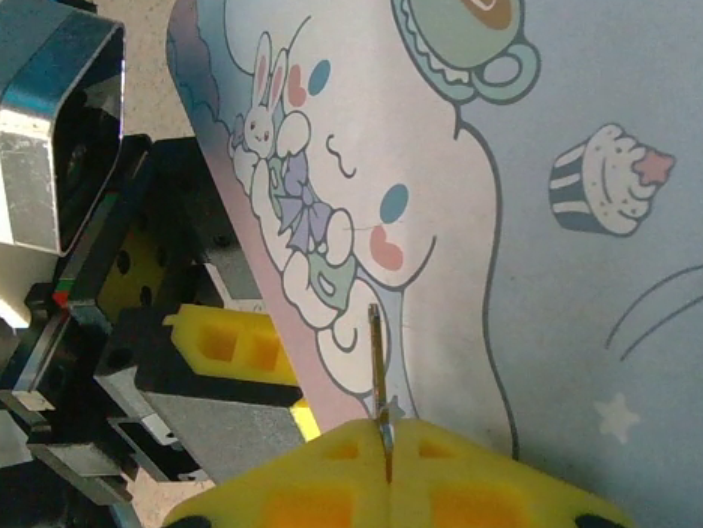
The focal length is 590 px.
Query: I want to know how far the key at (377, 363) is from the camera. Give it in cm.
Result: 10.4cm.
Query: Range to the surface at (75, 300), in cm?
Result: 14.8cm.
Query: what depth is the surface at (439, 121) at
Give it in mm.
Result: 95mm.
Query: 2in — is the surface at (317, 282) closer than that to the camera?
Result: No.
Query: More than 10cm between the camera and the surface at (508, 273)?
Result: No.
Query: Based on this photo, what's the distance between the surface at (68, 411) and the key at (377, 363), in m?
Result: 0.092m.
